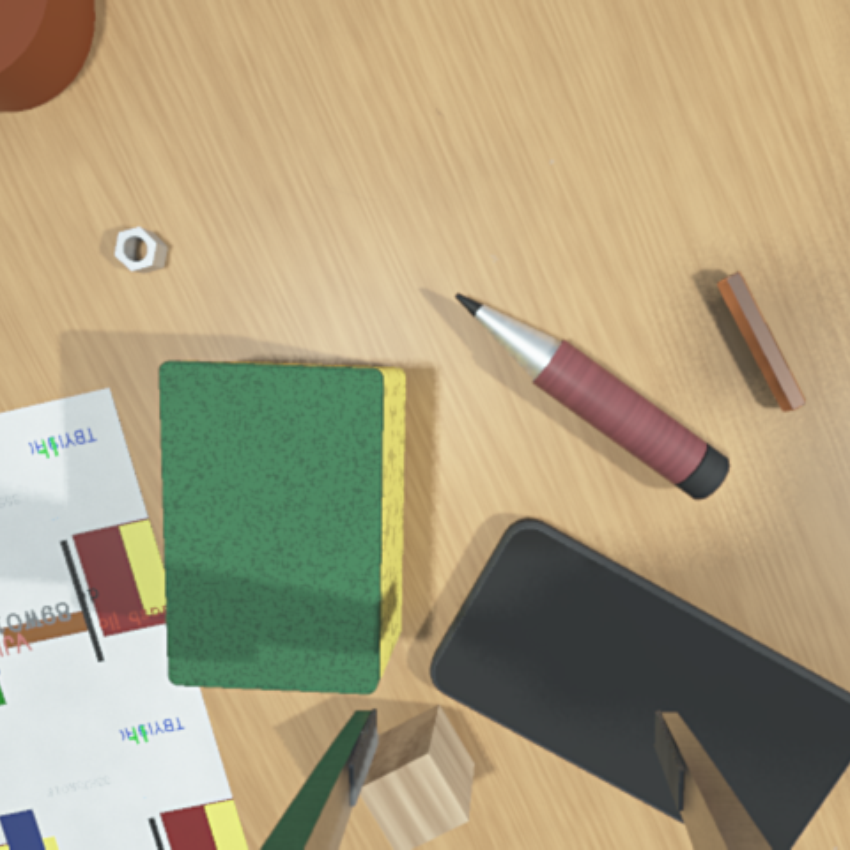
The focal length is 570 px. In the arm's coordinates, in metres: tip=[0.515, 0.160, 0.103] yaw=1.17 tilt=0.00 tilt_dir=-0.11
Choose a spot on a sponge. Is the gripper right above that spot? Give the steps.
Sponge: pixel (282, 523)
Spot straight below the gripper: (515, 619)
Gap right in the image ~ -0.068 m
Gap up in the image ~ 0.043 m
Image right, in the arm's axes = (cos(yaw), sin(yaw)) = (cos(1.17), sin(1.17)) = (0.390, 0.921)
Image up, in the arm's axes = (-sin(yaw), cos(yaw)) = (-0.921, 0.390)
Move = gap right * image right + gap up * image up = -0.068 * (0.390, 0.921) + 0.043 * (-0.921, 0.390) = (-0.066, -0.046) m
New position = tip + move = (0.515, 0.160) + (-0.066, -0.046) = (0.449, 0.114) m
Distance to move = sqrt((-0.066)**2 + (-0.046)**2) = 0.080 m
Lined up (within 0.02 m)? 0.080 >= 0.02, so no
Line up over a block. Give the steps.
Block: pixel (418, 780)
Spot straight below the gripper: (515, 619)
Gap right in the image ~ -0.031 m
Gap up in the image ~ -0.047 m
Image right, in the arm's axes = (cos(yaw), sin(yaw)) = (cos(1.17), sin(1.17)) = (0.390, 0.921)
Image up, in the arm's axes = (-sin(yaw), cos(yaw)) = (-0.921, 0.390)
Move = gap right * image right + gap up * image up = -0.031 * (0.390, 0.921) + (-0.047) * (-0.921, 0.390) = (0.031, -0.047) m
New position = tip + move = (0.515, 0.160) + (0.031, -0.047) = (0.546, 0.113) m
Distance to move = sqrt(0.031**2 + (-0.047)**2) = 0.056 m
Lined up to begin with (within 0.02 m)? 0.056 >= 0.02, so no
